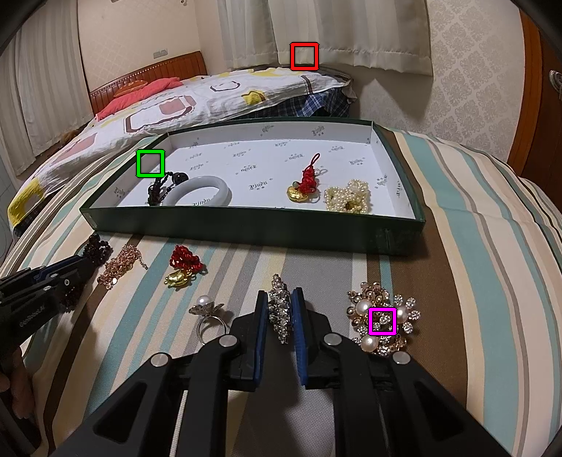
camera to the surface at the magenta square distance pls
10.0cm
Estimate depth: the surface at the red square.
83.2cm
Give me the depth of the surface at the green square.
29.6cm
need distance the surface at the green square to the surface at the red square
94.7cm
